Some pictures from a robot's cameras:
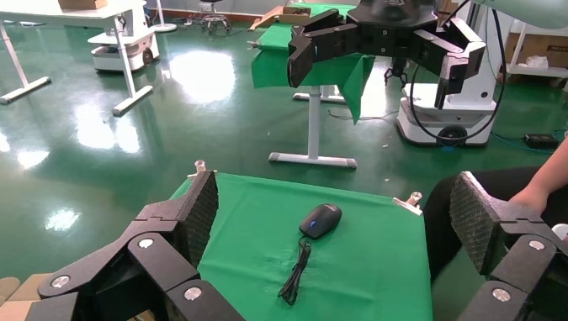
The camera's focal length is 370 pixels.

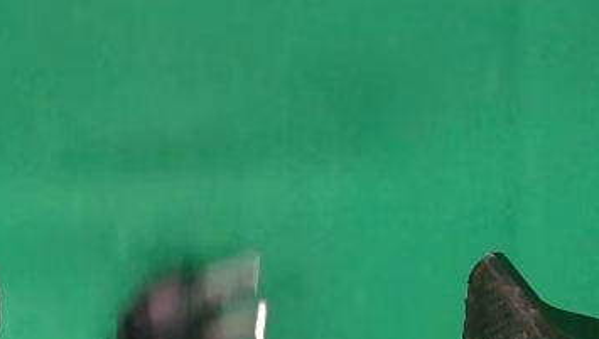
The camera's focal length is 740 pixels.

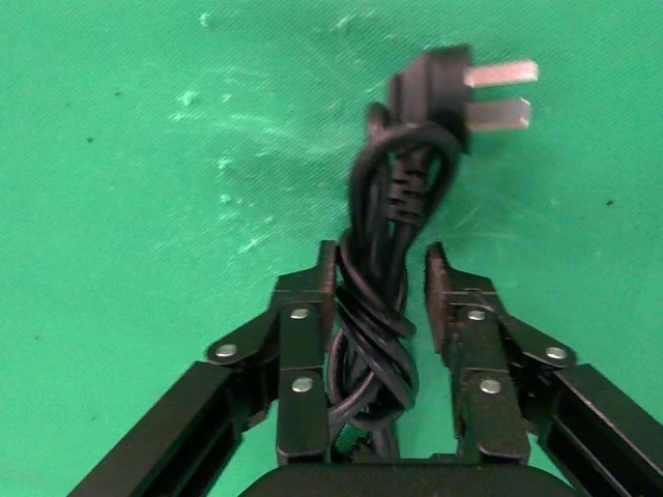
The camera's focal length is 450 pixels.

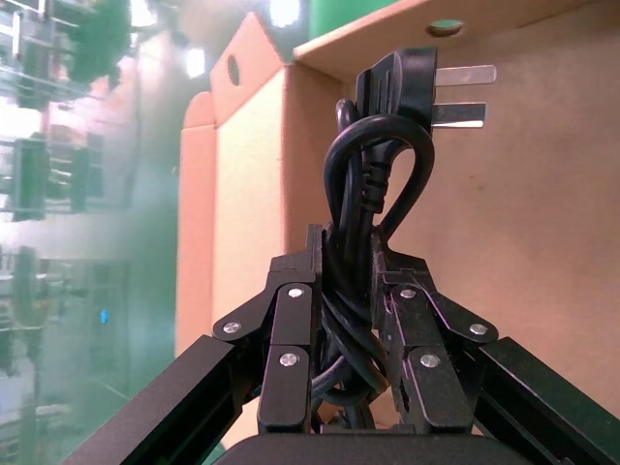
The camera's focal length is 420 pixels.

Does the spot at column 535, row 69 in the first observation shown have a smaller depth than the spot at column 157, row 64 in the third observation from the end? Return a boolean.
False

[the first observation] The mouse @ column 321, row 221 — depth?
73.1cm

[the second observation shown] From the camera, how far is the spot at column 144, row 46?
23.4cm

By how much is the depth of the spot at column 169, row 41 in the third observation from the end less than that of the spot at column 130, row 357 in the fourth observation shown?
149.6cm

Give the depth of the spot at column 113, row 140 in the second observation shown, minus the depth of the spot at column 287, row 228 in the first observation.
-52.7cm

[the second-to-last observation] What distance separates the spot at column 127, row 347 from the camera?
25.2cm

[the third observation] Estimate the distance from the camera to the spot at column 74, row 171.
23.0cm

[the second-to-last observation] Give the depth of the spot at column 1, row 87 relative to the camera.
22.3cm

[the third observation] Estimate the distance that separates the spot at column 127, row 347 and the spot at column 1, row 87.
14.2cm

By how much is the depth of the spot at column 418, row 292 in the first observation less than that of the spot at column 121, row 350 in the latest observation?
116.8cm

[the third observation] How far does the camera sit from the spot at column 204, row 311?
24.0cm

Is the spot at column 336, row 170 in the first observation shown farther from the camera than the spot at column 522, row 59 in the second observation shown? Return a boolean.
True

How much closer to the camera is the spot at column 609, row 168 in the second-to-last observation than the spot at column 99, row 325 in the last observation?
176.7cm

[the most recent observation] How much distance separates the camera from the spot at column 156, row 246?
161.7cm

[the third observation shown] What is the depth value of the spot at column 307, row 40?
19.9cm

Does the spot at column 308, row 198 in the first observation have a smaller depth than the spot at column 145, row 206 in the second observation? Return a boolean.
False

